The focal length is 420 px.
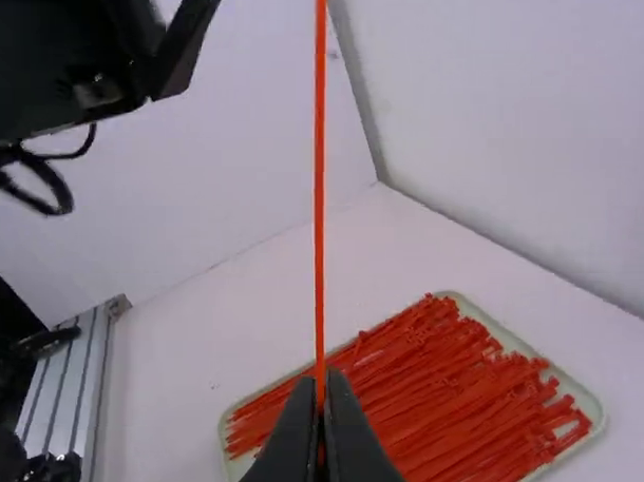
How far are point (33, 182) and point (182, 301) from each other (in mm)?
338

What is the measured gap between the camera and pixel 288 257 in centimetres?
84.3

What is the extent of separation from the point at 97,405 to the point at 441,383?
0.51 meters

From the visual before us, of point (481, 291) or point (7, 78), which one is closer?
point (7, 78)

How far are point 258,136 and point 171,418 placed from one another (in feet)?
1.78

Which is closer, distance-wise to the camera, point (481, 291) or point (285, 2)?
point (481, 291)

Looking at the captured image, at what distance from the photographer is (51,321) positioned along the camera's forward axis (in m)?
0.83

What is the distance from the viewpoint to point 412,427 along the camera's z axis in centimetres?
44.6

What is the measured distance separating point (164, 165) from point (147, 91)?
2.172 ft

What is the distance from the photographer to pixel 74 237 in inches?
30.82

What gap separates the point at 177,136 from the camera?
31.03 inches

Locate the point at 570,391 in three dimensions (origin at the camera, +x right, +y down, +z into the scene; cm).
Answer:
(26.0, 15.8, 43.0)

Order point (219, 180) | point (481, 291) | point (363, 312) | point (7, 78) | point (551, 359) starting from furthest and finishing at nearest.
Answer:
point (219, 180)
point (363, 312)
point (481, 291)
point (551, 359)
point (7, 78)

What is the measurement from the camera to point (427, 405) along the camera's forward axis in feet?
1.52

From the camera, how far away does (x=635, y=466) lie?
361 millimetres

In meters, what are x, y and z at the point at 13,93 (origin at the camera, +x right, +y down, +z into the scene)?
(-0.108, -0.052, 0.143)

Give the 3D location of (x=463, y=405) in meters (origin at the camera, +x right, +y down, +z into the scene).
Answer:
(0.154, 0.179, 0.446)

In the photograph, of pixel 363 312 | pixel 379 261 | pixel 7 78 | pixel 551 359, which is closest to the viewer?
pixel 7 78

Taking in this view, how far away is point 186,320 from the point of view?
2.519 feet

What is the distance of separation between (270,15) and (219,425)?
708 millimetres

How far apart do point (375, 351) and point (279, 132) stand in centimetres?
51.0

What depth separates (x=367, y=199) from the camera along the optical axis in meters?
0.94

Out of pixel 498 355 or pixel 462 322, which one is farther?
pixel 462 322
